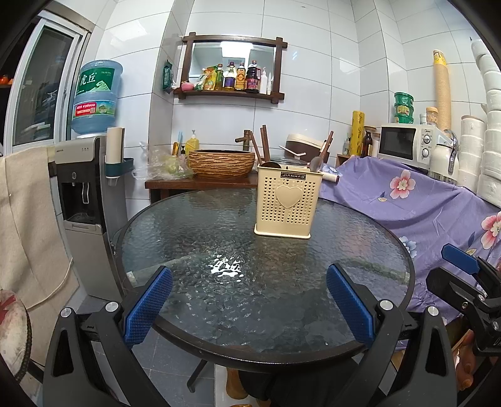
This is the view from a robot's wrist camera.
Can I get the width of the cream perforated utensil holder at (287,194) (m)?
0.131

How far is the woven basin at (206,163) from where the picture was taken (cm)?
94.1

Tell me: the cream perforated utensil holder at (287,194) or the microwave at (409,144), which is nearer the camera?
cream perforated utensil holder

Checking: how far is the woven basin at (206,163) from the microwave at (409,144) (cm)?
113.7

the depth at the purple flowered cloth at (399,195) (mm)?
729

